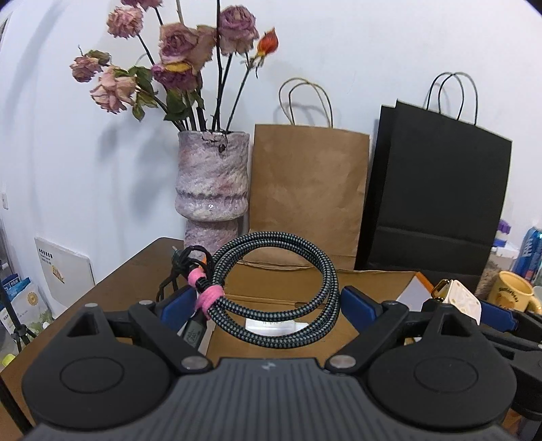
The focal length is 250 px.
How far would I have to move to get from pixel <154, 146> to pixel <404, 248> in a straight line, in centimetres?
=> Around 55.2 centimetres.
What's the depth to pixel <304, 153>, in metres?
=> Around 0.412 metres.
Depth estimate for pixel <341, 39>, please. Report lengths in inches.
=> Around 14.7 inches.
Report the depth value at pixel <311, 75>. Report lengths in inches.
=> Around 16.2 inches.
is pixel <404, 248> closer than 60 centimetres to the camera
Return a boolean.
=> True
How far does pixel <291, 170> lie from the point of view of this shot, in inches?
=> Around 16.7 inches.
